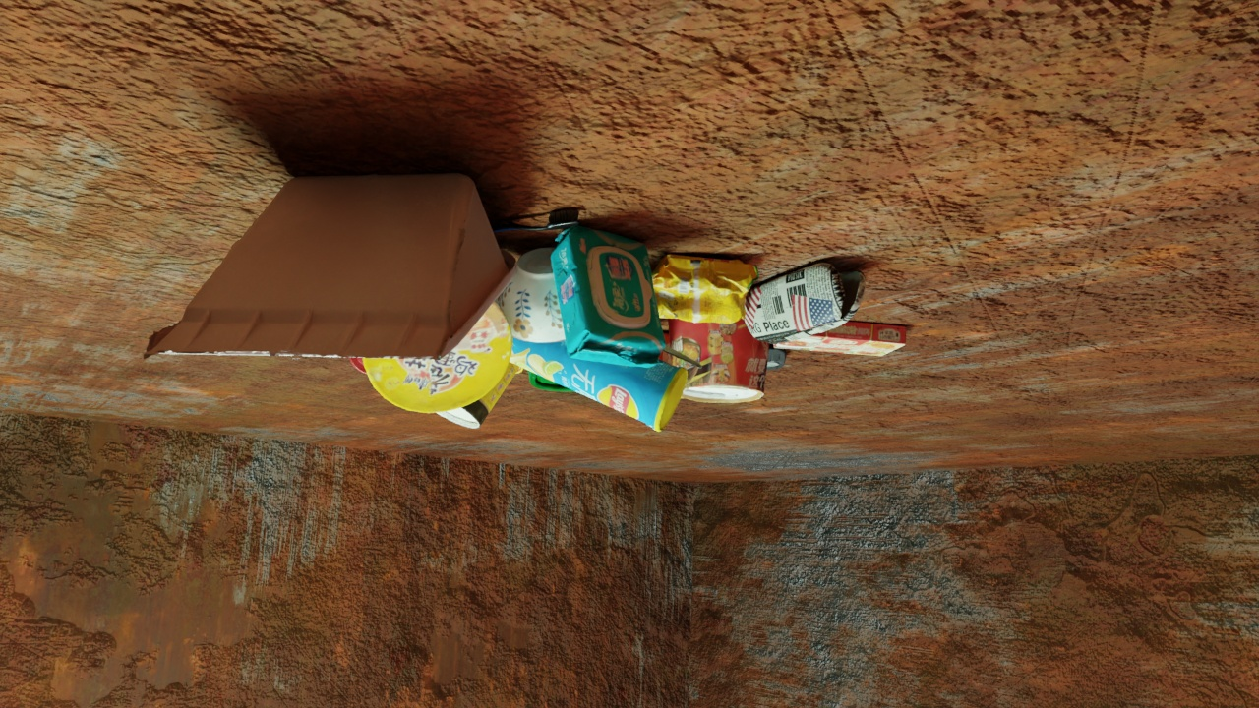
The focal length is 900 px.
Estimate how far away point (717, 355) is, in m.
1.039
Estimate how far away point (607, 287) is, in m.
0.820
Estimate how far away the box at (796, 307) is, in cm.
96.1
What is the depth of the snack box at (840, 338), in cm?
116.3
